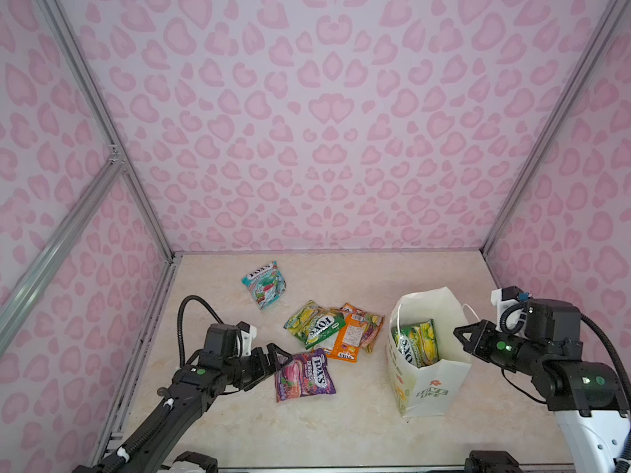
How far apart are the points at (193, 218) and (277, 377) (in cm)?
62.2
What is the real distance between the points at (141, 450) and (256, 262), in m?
0.804
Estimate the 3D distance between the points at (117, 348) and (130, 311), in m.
0.122
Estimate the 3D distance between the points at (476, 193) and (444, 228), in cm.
15.8
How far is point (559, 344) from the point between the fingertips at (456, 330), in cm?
22.1
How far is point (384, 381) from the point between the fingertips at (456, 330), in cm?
29.3
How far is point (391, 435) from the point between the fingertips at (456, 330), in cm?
32.7
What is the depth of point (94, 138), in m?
0.864
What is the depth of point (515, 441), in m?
0.818
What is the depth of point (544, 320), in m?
0.503
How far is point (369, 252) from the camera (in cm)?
124.0
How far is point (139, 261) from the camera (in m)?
1.083
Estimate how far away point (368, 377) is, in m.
0.923
